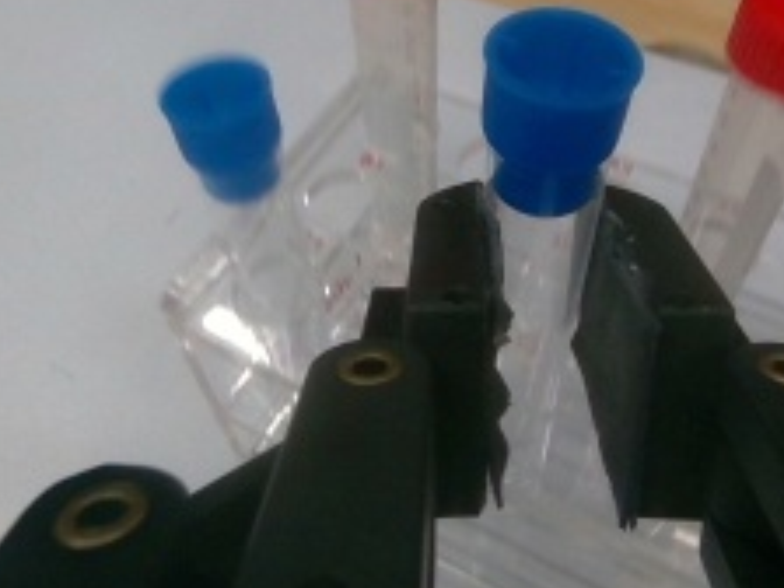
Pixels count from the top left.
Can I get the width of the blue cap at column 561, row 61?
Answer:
Roughly 1.2 cm
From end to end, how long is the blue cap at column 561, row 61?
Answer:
Roughly 2.0 cm
